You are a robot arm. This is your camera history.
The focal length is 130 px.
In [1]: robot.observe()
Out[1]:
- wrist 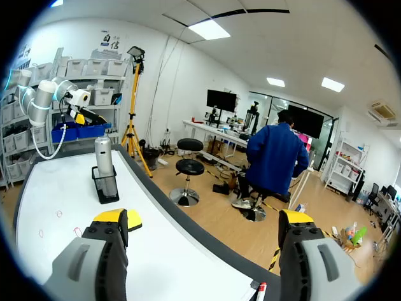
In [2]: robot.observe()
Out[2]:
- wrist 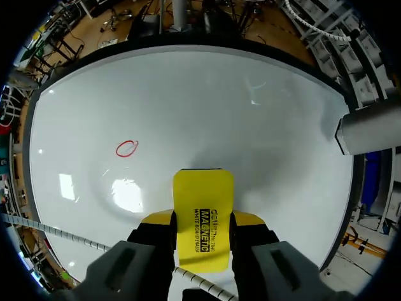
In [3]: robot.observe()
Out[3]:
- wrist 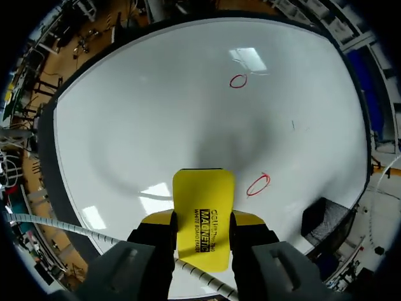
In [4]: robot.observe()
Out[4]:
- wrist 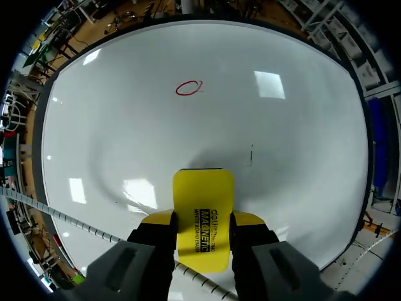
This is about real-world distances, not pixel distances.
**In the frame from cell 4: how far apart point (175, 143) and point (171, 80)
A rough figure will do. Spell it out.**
eight centimetres

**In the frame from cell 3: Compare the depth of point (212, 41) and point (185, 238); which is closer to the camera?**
point (185, 238)

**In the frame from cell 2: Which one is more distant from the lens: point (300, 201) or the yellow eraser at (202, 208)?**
point (300, 201)

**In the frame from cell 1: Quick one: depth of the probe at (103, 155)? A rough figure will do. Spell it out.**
thirty centimetres

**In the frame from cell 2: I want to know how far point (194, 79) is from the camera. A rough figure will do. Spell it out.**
sixteen centimetres

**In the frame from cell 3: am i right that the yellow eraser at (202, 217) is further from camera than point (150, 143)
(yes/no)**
no

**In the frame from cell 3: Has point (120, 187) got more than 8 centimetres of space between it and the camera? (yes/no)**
yes

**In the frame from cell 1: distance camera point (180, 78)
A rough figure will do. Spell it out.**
two hundred eighty-three centimetres

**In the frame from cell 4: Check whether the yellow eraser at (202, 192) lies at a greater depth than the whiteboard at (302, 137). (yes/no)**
no

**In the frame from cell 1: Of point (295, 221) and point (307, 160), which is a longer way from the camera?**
point (307, 160)

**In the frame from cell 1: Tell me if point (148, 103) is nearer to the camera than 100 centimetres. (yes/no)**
no

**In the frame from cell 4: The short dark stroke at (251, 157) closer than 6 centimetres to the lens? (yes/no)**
no

